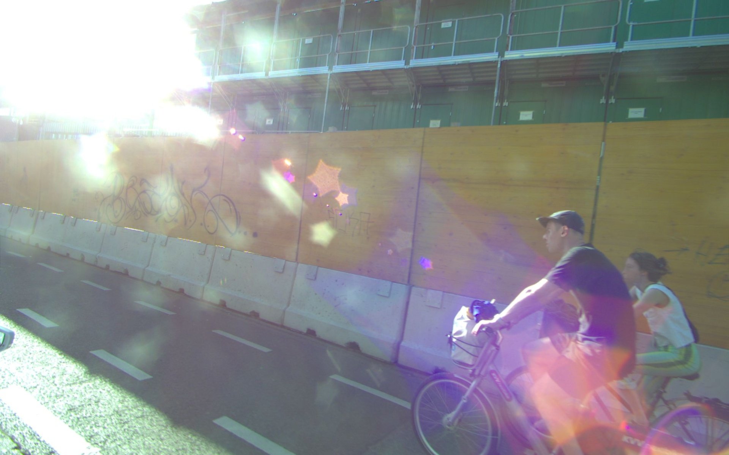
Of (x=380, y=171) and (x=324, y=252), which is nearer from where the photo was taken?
(x=380, y=171)

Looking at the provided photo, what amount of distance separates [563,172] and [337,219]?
9.91 ft

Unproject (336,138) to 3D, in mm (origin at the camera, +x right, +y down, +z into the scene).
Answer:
(-457, -1446, 5695)

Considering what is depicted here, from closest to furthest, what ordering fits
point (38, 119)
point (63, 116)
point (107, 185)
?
point (107, 185)
point (63, 116)
point (38, 119)

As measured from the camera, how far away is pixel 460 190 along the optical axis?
4662mm

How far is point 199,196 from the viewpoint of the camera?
7298mm

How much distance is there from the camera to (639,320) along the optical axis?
2.03 metres

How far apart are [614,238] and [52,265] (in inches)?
416

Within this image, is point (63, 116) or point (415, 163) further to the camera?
point (63, 116)

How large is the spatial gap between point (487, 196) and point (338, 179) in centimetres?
222

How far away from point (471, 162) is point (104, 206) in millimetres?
8893

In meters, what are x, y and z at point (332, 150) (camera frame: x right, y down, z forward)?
(-0.51, -1.27, 5.68)

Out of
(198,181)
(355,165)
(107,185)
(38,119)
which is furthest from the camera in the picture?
(38,119)

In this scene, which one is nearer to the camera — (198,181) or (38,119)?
(198,181)

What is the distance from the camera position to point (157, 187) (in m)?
8.07

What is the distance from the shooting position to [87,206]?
9.53 meters

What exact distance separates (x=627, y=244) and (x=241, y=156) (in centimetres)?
588

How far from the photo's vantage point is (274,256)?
6264 millimetres

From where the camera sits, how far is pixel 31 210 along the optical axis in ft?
36.8

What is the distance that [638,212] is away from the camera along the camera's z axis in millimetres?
3766

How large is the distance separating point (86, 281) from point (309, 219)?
485cm

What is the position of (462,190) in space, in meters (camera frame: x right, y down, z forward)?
(1.20, -0.57, 4.65)

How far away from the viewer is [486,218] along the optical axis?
4529 mm
